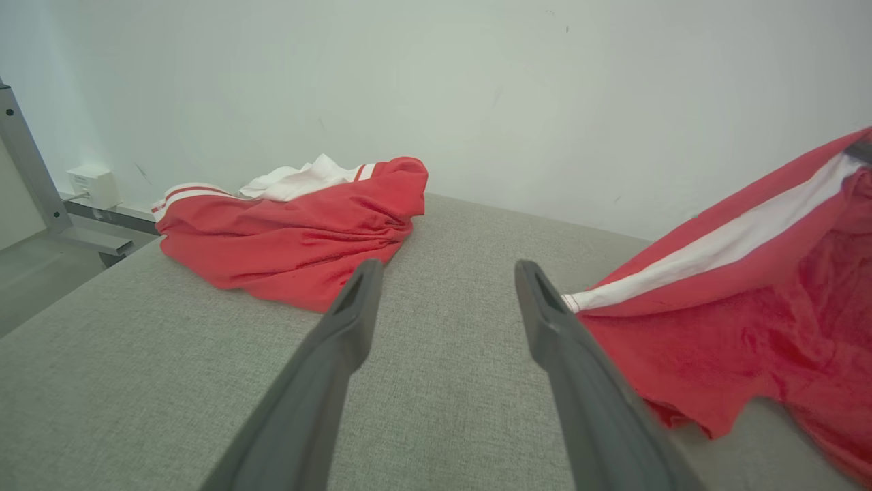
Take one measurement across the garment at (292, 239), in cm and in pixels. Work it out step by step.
Real size ≈ 21.4 cm
Edge pixels: (181, 263), (423, 212)
Size in the image = √((423 − 181)² + (263 − 212)²) = 247 px
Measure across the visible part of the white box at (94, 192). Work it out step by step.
Real size ≈ 11.0 cm
Edge pixels: (87, 164), (99, 209)
Size in the image = √((99 − 87)² + (209 − 164)²) = 47 px
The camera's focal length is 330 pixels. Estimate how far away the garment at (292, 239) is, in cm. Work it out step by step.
Distance = focal length × real size / size in the image = 330 × 21.4 / 247 = 28.6 cm
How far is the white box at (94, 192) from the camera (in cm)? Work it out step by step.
Distance = focal length × real size / size in the image = 330 × 11.0 / 47 = 77.2 cm
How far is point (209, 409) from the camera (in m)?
0.190
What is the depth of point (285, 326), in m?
0.241
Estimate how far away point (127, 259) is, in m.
0.293
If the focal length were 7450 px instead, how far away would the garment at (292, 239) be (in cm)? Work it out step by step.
Distance = focal length × real size / size in the image = 7450 × 21.4 / 247 = 645.5 cm
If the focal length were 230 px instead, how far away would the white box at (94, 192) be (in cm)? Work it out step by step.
Distance = focal length × real size / size in the image = 230 × 11.0 / 47 = 53.8 cm
